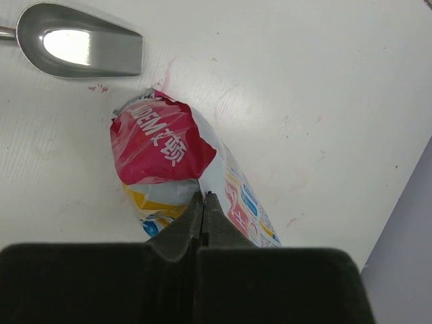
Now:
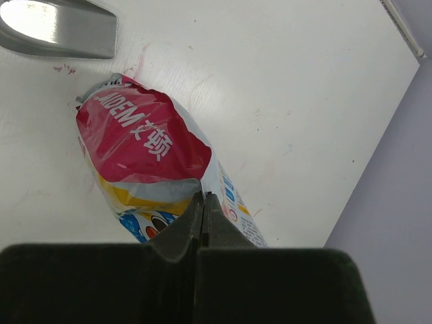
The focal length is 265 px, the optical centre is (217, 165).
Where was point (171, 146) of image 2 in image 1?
[185, 152]
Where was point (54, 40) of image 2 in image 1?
[88, 63]
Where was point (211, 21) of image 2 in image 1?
[234, 32]
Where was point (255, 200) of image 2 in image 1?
[287, 209]
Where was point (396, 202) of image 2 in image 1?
out of view
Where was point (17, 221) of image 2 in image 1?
[59, 229]
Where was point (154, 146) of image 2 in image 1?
[170, 152]
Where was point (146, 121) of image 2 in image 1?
[166, 130]
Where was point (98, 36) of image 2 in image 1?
[126, 56]
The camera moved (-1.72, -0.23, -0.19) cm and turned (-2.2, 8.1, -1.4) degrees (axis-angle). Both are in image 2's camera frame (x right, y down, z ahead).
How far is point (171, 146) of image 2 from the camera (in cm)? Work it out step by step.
In image 1: (185, 152)
Lens distortion: small
Corrected for the turn = (185, 152) rotated by (2.2, -8.1, 1.4) degrees = (146, 140)
Parallax in x = 146 - 171 = -25 px
Pixels from centre = 146 - 217 = -71 px
Depth = (focal length × move right - pixels from centre × move ahead) / parallax = (265 × (-1.72) - (-71) × (-0.19)) / (-25) = (-455.8 - 13.49) / (-25) = -469.29 / (-25) = 18.8 cm
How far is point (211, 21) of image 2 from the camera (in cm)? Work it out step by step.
In image 1: (234, 32)
Lens distortion: small
Corrected for the turn = (234, 32) rotated by (2.2, -8.1, 1.4) degrees = (200, 19)
Parallax in x = 200 - 211 = -11 px
Pixels from centre = 200 - 217 = -17 px
Depth = (focal length × move right - pixels from centre × move ahead) / parallax = (265 × (-1.72) - (-17) × (-0.19)) / (-11) = (-455.8 - 3.23) / (-11) = -459.03 / (-11) = 41.7 cm
